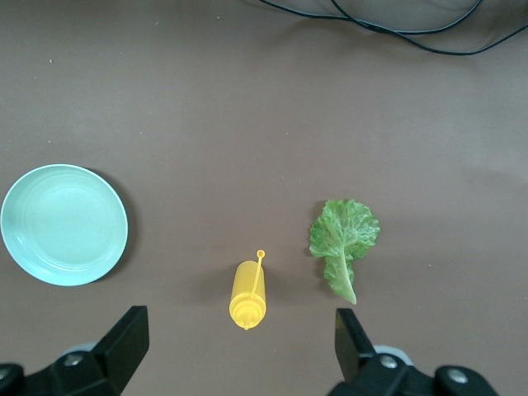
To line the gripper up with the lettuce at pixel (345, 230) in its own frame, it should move 14.7 centimeters right and 3.5 centimeters down.
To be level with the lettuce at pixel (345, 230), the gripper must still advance 36.8 centimeters.
